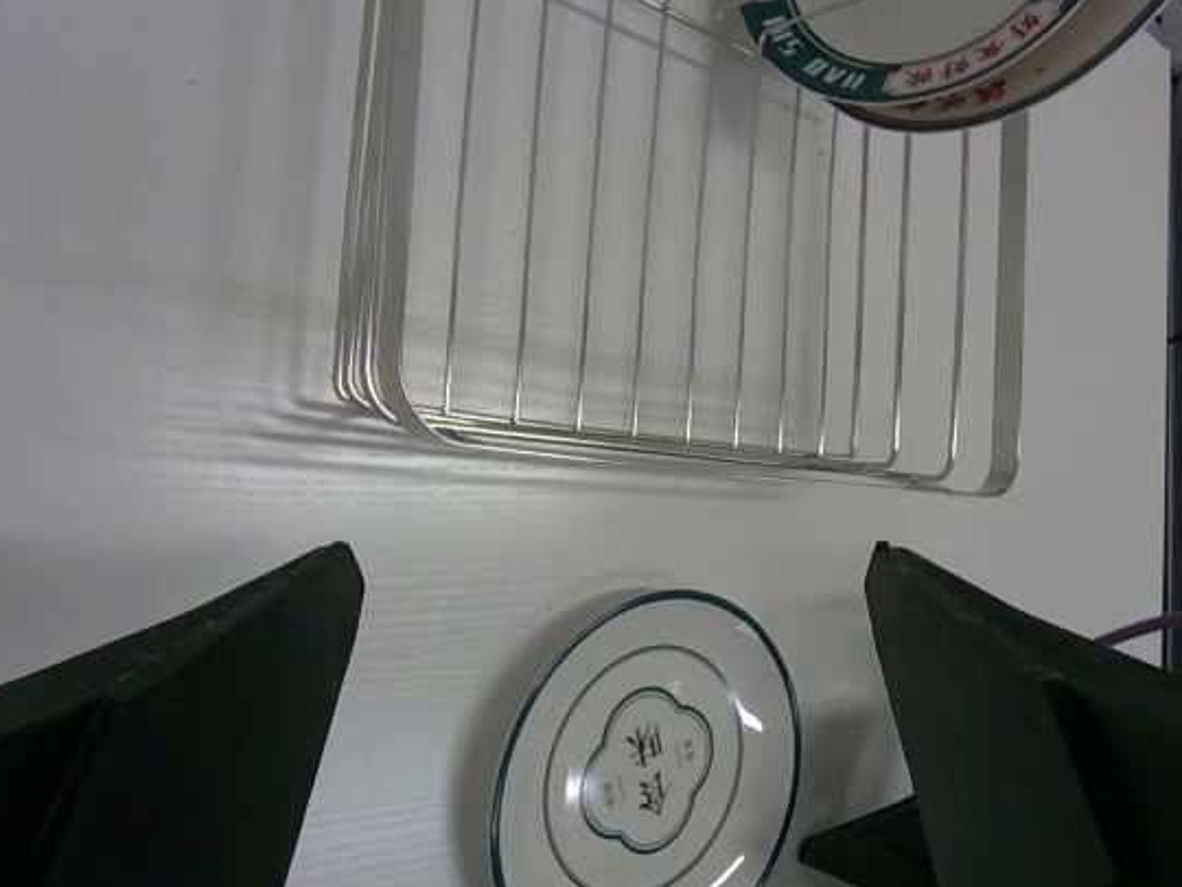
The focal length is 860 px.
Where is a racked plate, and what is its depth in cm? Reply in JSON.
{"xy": [946, 16], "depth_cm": 38.3}
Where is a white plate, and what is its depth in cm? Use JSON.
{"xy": [644, 778], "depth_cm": 39.7}
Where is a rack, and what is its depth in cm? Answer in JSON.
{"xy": [662, 235], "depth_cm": 40.8}
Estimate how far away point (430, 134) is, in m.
0.336
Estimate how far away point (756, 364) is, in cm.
44.6
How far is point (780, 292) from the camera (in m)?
0.457
